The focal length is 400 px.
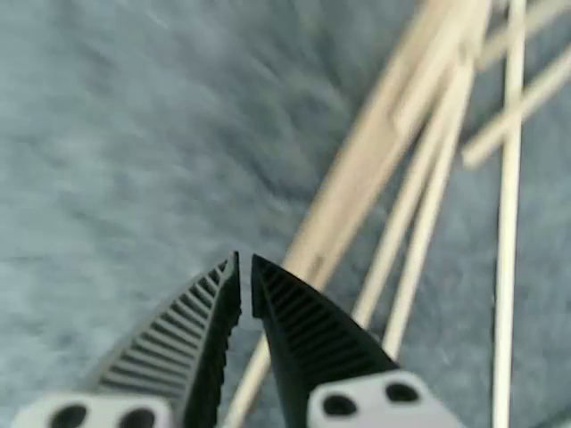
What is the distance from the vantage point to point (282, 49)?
4.63 inches

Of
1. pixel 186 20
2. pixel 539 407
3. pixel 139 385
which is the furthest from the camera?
pixel 539 407

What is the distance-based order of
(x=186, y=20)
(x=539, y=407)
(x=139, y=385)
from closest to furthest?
(x=139, y=385), (x=186, y=20), (x=539, y=407)

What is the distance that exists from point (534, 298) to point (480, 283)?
0.02 m

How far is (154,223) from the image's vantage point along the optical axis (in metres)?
0.13

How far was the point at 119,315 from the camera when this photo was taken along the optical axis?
14.2 centimetres

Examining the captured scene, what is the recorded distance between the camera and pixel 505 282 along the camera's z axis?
0.14 metres

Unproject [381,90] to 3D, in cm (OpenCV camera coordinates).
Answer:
(3.2, -3.6, 12.3)

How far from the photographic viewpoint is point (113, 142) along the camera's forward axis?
12.4cm

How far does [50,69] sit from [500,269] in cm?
15.7

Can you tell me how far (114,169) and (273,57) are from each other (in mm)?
59

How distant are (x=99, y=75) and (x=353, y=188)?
0.277 feet

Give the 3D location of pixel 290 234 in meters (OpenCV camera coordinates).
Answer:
(0.004, 0.008, 0.136)

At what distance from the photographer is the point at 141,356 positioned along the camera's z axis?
0.09m

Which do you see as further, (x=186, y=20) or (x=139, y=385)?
(x=186, y=20)

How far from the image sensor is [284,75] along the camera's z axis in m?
0.12

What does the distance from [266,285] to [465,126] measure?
80 mm

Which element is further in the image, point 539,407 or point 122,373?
point 539,407

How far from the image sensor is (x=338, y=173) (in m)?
0.13

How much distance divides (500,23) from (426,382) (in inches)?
4.89

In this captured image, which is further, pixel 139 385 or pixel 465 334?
pixel 465 334

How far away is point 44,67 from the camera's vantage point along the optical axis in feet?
0.39

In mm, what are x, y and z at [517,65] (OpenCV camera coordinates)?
(72, -44, 122)
